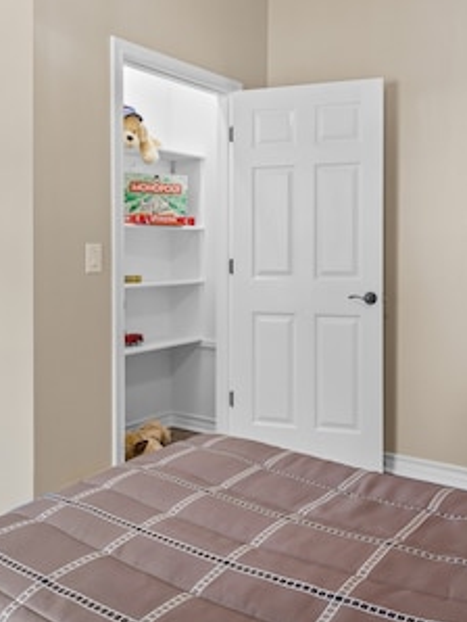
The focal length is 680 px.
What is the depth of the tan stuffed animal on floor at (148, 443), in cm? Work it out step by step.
Edge pixels: (124, 446), (171, 430)
Actual span: about 28.1 cm
Apparent span = sqrt((171 - 124)^2 + (446 - 430)^2) = 50 px
Depth = focal length * actual span / apparent span = 680 * 28.1 / 50 = 382.2 cm
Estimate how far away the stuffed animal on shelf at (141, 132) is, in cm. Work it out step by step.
Edge pixels: (122, 107), (156, 161)
Actual span: about 37.4 cm
Apparent span = sqrt((156 - 122)^2 + (161 - 107)^2) = 64 px
Depth = focal length * actual span / apparent span = 680 * 37.4 / 64 = 397.4 cm
